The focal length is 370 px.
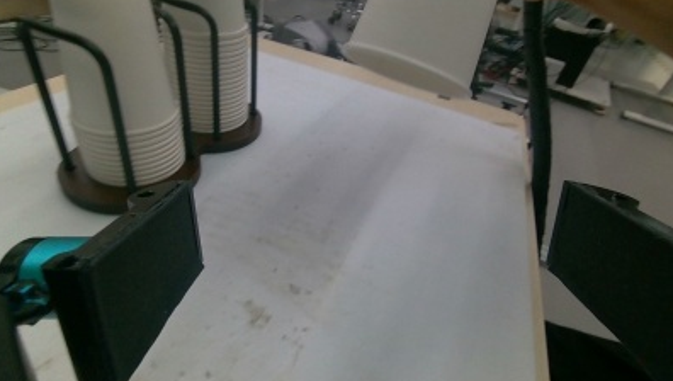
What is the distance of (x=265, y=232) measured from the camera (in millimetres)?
289

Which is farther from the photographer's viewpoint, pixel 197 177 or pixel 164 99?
pixel 197 177

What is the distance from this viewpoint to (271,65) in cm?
55.2

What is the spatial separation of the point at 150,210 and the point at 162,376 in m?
0.161

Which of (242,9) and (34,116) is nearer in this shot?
(242,9)

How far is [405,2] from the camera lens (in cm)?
17.5

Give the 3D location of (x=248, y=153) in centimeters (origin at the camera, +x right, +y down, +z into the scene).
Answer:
(-8.7, -3.6, 36.8)

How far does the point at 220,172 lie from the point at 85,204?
105 mm

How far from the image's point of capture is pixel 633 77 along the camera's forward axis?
3319 mm

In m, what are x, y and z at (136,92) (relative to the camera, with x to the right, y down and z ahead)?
(-0.137, -0.067, 0.253)

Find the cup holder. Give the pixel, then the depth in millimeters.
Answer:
[89,193], 277 millimeters

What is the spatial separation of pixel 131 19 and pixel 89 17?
0.074 feet

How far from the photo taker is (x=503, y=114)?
0.553 metres

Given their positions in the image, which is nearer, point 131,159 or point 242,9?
point 131,159

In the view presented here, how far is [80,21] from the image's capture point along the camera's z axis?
21.9cm

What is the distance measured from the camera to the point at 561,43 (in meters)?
2.606

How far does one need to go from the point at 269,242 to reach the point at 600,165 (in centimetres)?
217.2

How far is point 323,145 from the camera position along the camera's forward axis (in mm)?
401
